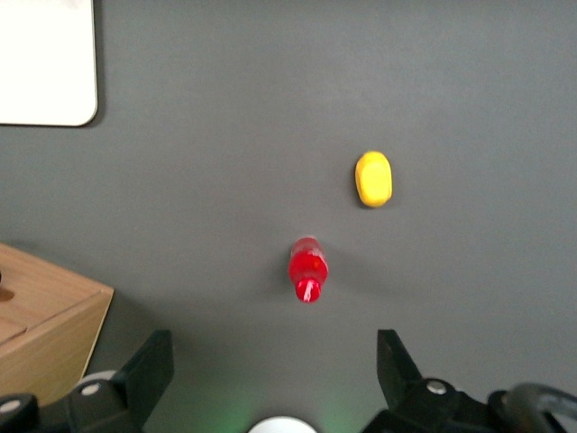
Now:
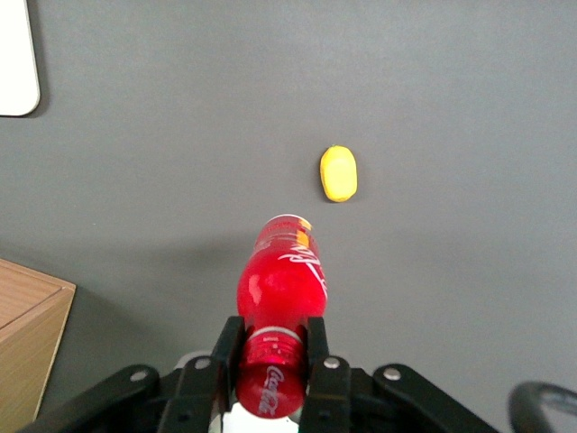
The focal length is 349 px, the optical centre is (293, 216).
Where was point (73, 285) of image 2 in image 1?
[111, 289]
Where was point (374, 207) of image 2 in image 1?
[409, 214]
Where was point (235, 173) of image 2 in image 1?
[273, 179]
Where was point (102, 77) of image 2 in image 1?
[153, 90]
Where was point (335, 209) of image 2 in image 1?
[370, 215]
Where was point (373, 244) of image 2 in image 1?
[409, 252]
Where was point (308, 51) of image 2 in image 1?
[344, 65]
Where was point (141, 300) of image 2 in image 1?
[175, 306]
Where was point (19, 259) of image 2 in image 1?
[63, 262]
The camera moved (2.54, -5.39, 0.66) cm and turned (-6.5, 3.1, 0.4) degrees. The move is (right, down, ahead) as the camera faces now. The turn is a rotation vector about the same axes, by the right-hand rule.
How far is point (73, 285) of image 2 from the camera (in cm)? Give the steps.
Match in image 1: (111, 289)
Lens distortion: small
Without the rotation = (111, 289) rotated by (6.5, -3.1, -0.4) degrees = (90, 251)
Shift in y = 251 − 285 = -34 px
Pixels from centre = 251 − 216 = 35 px
Depth = (focal length × move down − pixels from centre × move ahead) ÷ shift = (349 × (-5.39) − 35 × 0.66) ÷ (-34) = (-1881.11 − 23.1) ÷ (-34) = -1904.21 ÷ (-34) = 56.0 cm
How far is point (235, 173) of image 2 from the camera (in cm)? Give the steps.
Match in image 1: (273, 179)
Lens distortion: small
Without the rotation = (273, 179) rotated by (6.5, -3.1, -0.4) degrees = (253, 138)
Shift in y = 138 − 173 = -35 px
Pixels from centre = 138 − 216 = -78 px
Depth = (focal length × move down − pixels from centre × move ahead) ÷ shift = (349 × (-5.39) − (-78) × 0.66) ÷ (-35) = (-1881.11 − (-51.48)) ÷ (-35) = -1829.63 ÷ (-35) = 52.3 cm
